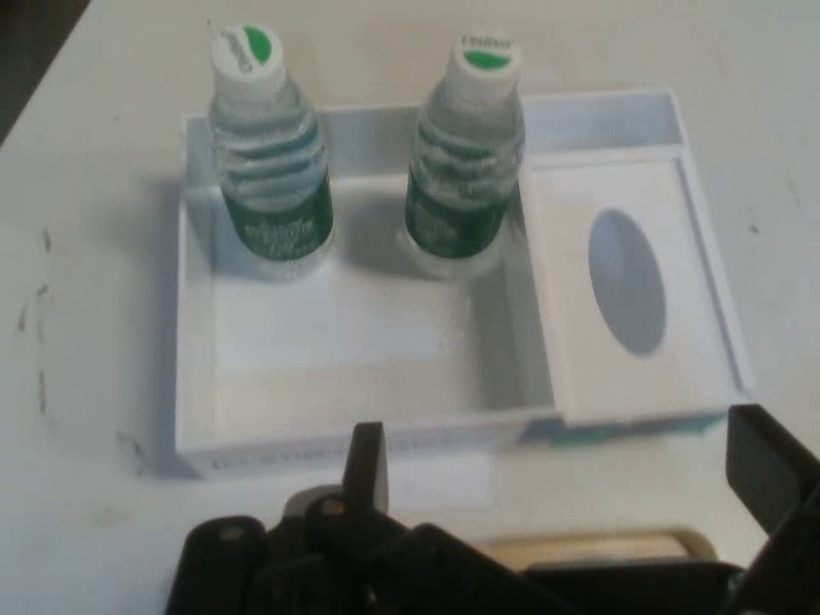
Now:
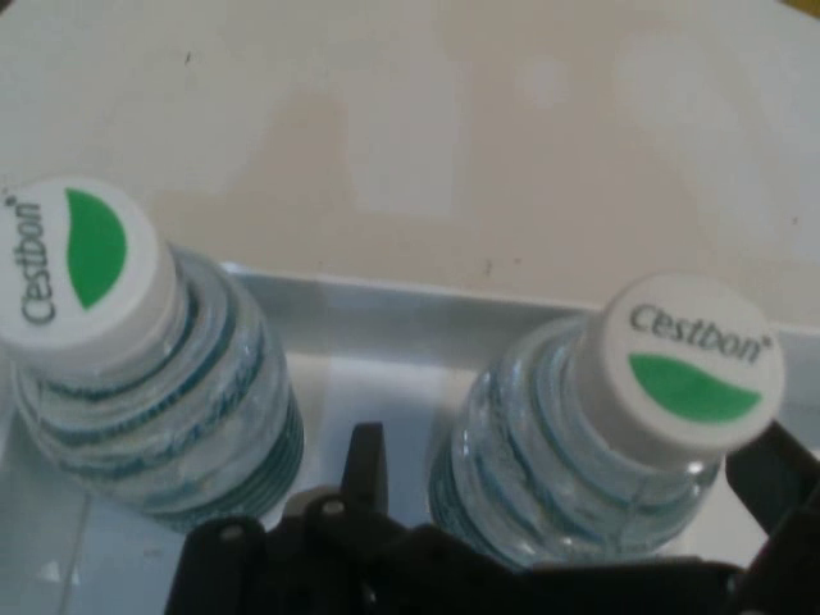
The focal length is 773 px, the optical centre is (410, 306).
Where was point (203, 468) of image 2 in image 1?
[298, 173]
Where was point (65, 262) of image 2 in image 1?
[250, 51]
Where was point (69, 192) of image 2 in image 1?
[246, 28]
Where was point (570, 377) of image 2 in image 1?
[447, 76]
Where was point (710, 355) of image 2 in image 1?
[492, 48]
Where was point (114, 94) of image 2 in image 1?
[165, 48]
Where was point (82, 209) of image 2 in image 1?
[252, 33]
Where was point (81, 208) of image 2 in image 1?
[251, 33]
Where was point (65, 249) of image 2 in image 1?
[248, 47]
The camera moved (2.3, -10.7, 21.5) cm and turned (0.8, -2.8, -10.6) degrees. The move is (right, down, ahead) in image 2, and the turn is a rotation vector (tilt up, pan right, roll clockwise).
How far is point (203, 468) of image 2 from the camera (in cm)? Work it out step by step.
Same point in image 1: (298, 173)
Lens distortion: small
With the camera's turn undone = (298, 173) rotated by (-0.8, 2.8, 10.6) degrees = (361, 170)
Disparity in y = 170 − 468 = -298 px
Pixels from centre = 170 − 306 = -136 px
Depth = (focal length × move down − pixels from centre × move ahead) ÷ disparity = (773 × (-10.7) − (-136) × 21.5) ÷ (-298) = (-8271.1 − (-2924)) ÷ (-298) = -5347.1 ÷ (-298) = 17.9 cm
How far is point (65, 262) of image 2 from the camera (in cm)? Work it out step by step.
Same point in image 1: (250, 51)
Lens distortion: small
With the camera's turn undone = (250, 51) rotated by (-0.8, 2.8, 10.6) degrees = (337, 43)
Disparity in x = 337 − 65 = 272 px
Pixels from centre = 337 − 410 = -73 px
Depth = (focal length × move right − pixels from centre × move ahead) ÷ disparity = (773 × 2.3 − (-73) × 21.5) ÷ 272 = (1777.9 − (-1569.5)) ÷ 272 = 3347.4 ÷ 272 = 12.3 cm
